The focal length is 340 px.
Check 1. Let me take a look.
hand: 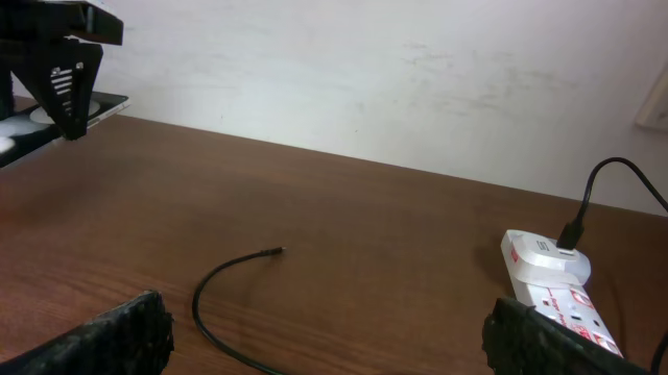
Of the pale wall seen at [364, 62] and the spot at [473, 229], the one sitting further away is the pale wall seen at [364, 62].
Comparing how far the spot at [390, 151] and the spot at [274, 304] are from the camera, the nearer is the spot at [274, 304].
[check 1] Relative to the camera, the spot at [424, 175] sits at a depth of 24 inches.
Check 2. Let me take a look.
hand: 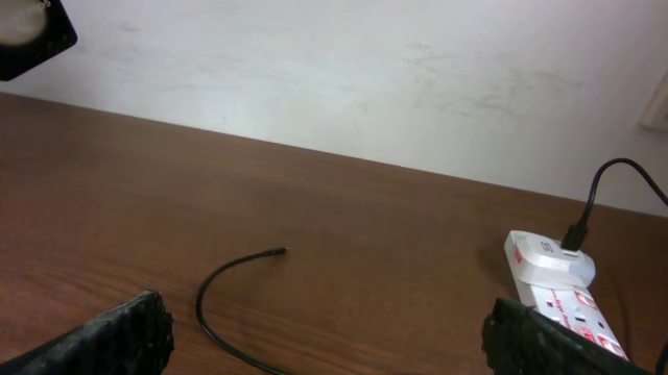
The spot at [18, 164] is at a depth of 19 inches.
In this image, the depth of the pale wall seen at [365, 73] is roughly 22 inches.
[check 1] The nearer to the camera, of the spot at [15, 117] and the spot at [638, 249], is the spot at [15, 117].
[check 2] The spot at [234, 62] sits 24 inches from the camera.
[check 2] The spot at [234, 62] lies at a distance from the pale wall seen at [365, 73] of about 9 inches.
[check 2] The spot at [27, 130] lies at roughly 23 inches from the camera.
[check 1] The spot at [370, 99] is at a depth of 23 inches.
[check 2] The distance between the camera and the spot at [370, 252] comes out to 16 inches.
